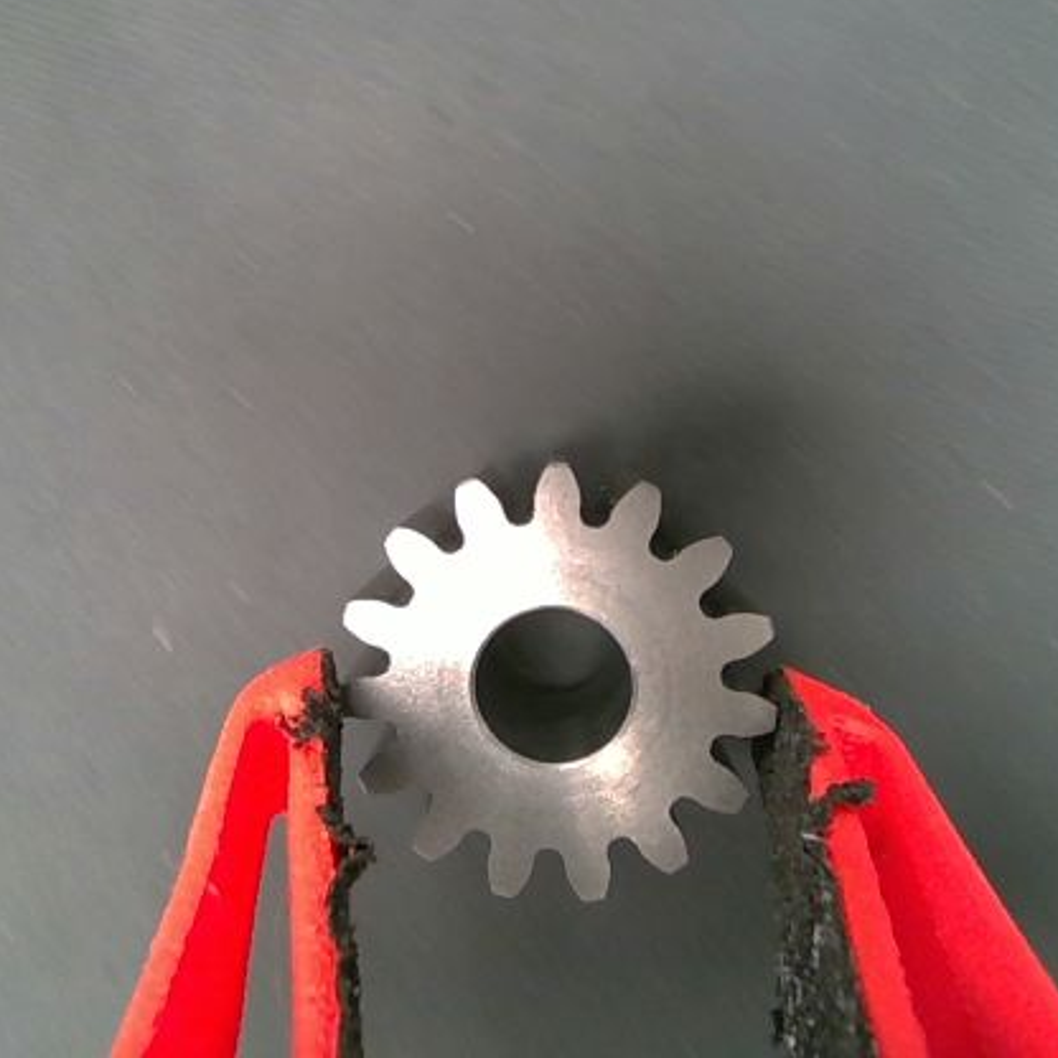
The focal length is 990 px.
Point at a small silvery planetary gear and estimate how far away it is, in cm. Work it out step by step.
Position in the image: (598, 573)
Edge pixels: (546, 469), (575, 890)
Span in the image = √((575 - 546)² + (890 - 469)²) = 422 px
Physical span ≈ 4.1 cm
Distance from the camera = focal length × physical span / span in the image = 990 × 4.1 / 422 = 9.6 cm
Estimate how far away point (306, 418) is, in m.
0.12
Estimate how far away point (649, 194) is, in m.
0.12
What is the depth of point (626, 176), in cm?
11.7
